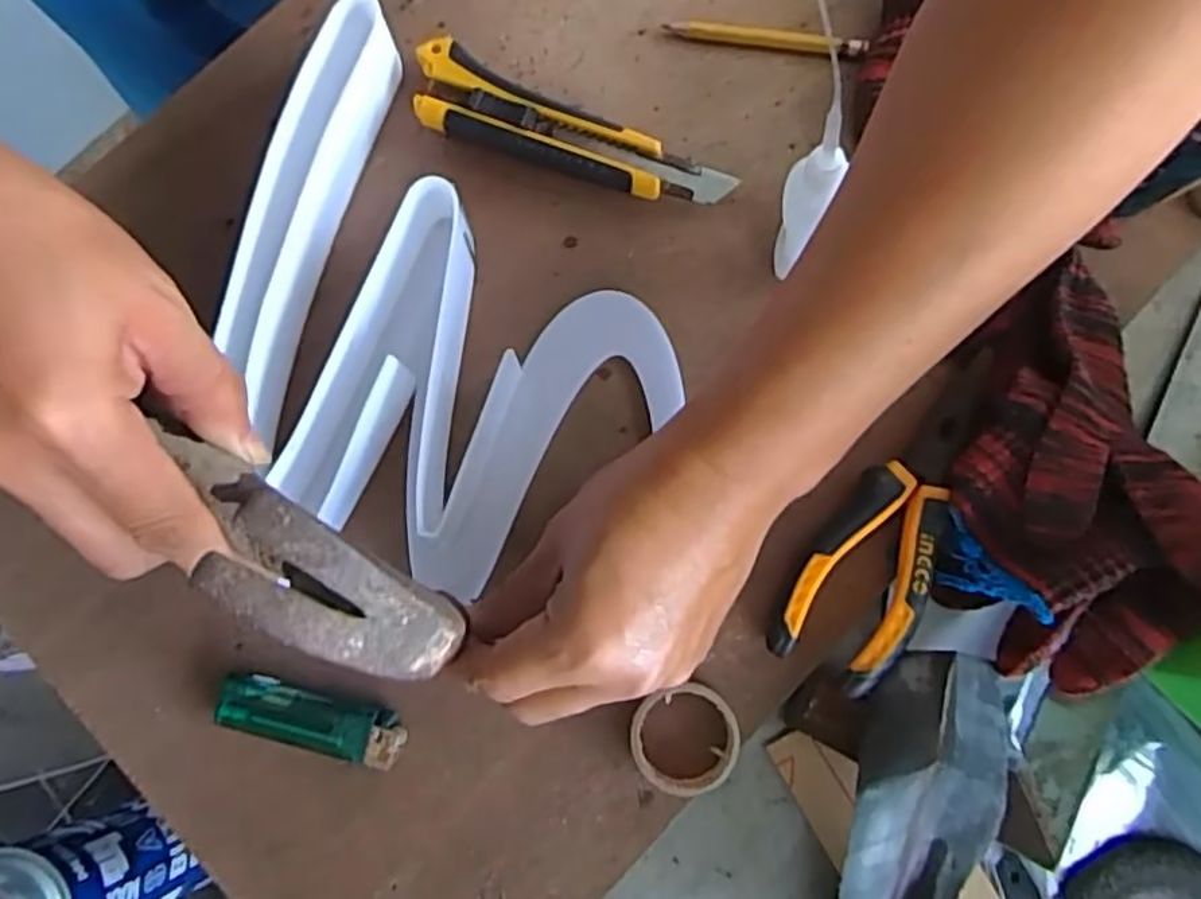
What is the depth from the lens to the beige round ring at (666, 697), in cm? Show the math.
Edges: (686, 682), (686, 798)
Actual span across the line of sight ≈ 4.8 cm
Apparent span = 798 - 682 = 116 px
Focal length ≈ 820 px
Distance = focal length × actual span / apparent span = 820 × 4.8 / 116 = 33.9 cm
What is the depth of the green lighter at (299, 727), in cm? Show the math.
Edges: (220, 692), (406, 742)
Actual span across the line of sight ≈ 8.2 cm
Apparent span = √((406 - 220)² + (742 - 692)²) = 193 px
Distance = focal length × actual span / apparent span = 820 × 8.2 / 193 = 34.8 cm
